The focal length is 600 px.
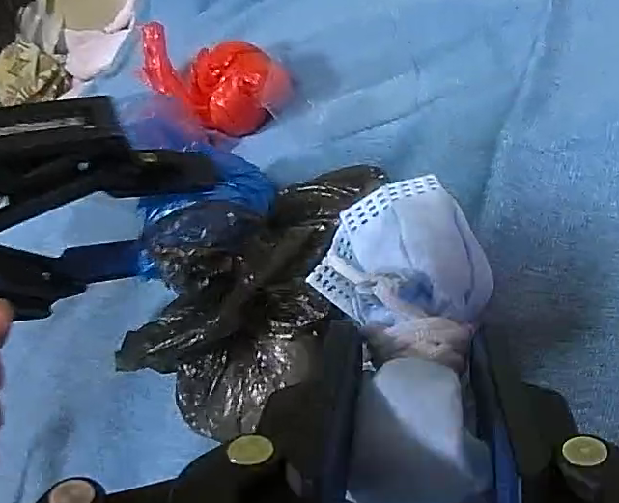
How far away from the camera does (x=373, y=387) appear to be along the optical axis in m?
0.108

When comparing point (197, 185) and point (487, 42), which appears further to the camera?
point (487, 42)

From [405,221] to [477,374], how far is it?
1.56 inches

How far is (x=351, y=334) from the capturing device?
0.119 m

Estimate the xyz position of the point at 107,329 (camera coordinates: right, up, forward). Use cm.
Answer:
(-11.5, -4.6, 32.2)

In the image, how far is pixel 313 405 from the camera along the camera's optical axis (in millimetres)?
97

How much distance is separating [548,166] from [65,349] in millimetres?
282

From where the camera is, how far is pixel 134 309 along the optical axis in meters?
0.320

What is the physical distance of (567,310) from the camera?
189mm

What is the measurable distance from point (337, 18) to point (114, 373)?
29.5cm

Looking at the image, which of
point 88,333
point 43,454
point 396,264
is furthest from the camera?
point 88,333

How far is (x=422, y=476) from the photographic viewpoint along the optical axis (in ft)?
0.317

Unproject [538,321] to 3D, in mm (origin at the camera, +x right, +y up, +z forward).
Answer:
(77, -25, 192)

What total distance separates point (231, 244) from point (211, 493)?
152mm

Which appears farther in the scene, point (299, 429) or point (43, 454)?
point (43, 454)

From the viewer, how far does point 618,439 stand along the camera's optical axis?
156 mm

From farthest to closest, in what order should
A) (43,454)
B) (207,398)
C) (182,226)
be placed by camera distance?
(43,454)
(182,226)
(207,398)

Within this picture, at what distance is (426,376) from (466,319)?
23mm

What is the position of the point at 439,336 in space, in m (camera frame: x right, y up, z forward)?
(0.026, -0.018, 0.118)

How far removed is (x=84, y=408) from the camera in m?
0.292

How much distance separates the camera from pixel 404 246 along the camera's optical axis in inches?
5.06

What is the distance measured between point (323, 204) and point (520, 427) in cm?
14.5

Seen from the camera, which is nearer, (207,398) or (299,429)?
(299,429)
